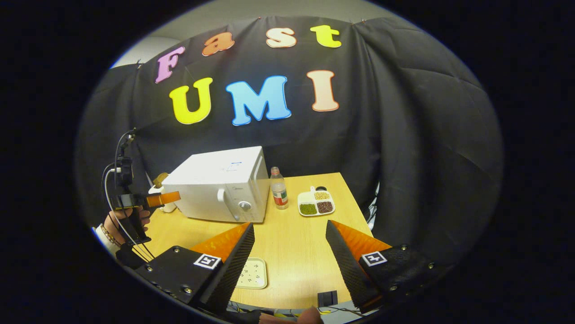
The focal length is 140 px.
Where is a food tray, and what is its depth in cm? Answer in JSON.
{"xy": [306, 197], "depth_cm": 64.6}
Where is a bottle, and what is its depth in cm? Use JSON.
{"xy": [278, 182], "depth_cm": 54.9}
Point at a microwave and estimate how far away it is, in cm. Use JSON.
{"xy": [220, 179], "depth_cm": 44.5}
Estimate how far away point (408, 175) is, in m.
0.560
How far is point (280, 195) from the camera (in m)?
0.572
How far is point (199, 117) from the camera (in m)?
0.693
